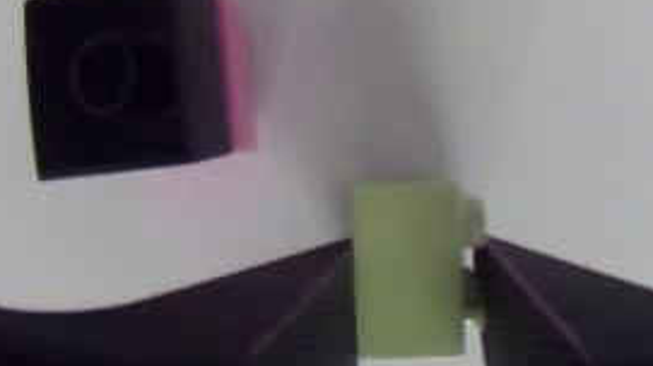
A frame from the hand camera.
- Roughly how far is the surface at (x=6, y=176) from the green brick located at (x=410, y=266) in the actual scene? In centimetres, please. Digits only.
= 11.0
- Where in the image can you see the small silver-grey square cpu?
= Can't see any small silver-grey square cpu
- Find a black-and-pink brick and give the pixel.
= (x=126, y=68)
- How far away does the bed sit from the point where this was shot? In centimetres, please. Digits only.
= Bed not visible
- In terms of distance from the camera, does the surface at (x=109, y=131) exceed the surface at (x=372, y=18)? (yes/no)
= No
